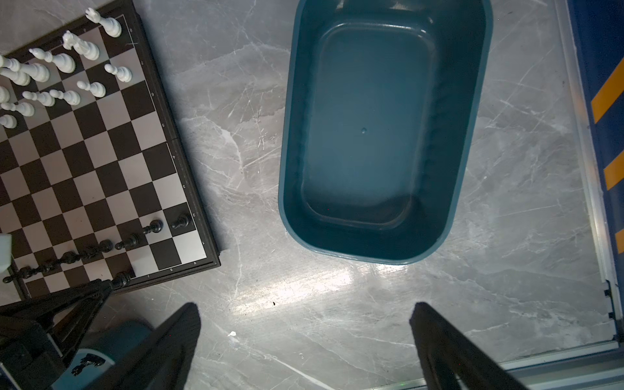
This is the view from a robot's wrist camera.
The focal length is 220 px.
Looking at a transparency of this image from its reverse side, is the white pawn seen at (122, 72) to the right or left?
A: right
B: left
A
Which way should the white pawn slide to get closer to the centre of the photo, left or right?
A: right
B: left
A
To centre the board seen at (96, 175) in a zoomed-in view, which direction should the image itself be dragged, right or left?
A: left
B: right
B
